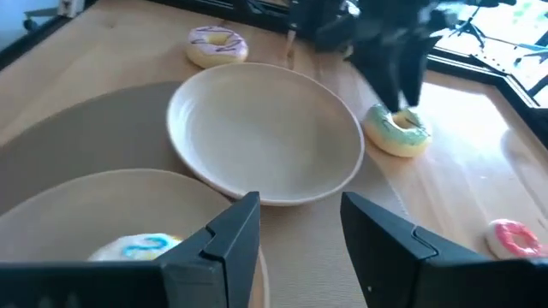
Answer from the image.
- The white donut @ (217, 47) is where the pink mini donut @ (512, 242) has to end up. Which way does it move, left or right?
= left
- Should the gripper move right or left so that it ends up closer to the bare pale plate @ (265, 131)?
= left
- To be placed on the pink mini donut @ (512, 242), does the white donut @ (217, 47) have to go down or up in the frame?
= down
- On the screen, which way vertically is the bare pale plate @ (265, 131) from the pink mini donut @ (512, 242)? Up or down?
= up
